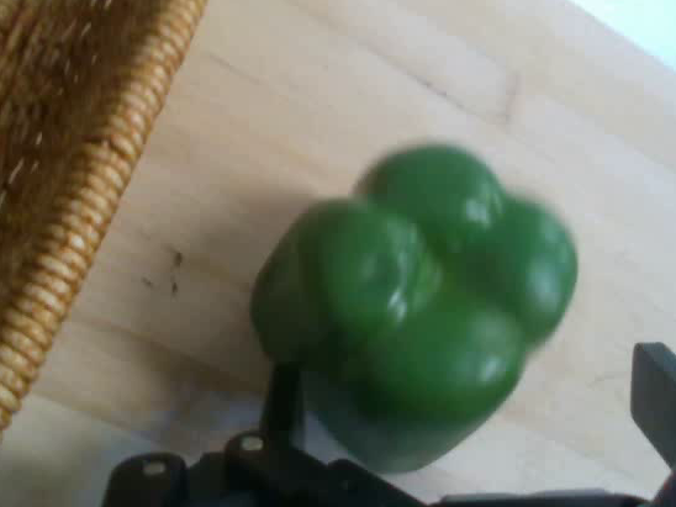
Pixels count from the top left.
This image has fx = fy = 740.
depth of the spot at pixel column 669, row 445 15.7 centimeters
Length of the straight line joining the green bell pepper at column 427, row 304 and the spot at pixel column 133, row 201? 9.5 centimeters
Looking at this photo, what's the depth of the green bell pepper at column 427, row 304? 16.1 centimeters
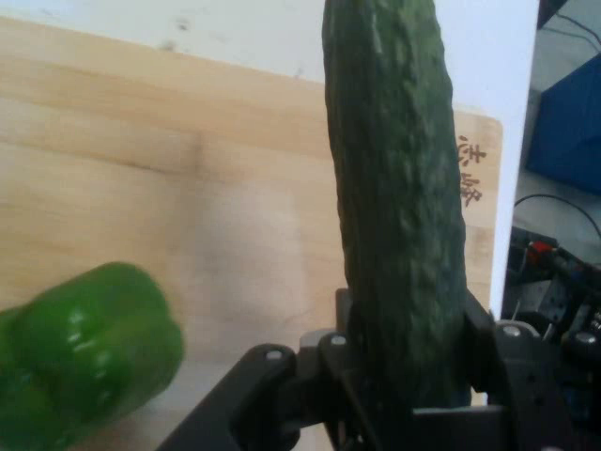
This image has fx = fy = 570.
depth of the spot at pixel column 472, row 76 36.5 centimeters
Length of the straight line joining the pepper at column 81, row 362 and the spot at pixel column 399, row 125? 15.1 centimeters
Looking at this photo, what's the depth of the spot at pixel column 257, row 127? 32.8 centimeters
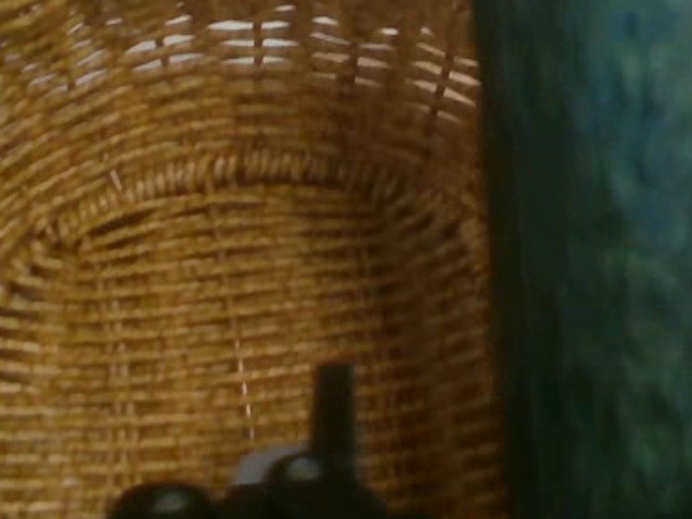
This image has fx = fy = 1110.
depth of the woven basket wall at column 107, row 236 25.9 centimeters
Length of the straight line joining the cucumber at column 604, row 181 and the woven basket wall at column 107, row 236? 14.7 centimeters
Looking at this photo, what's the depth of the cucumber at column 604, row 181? 14.3 centimeters
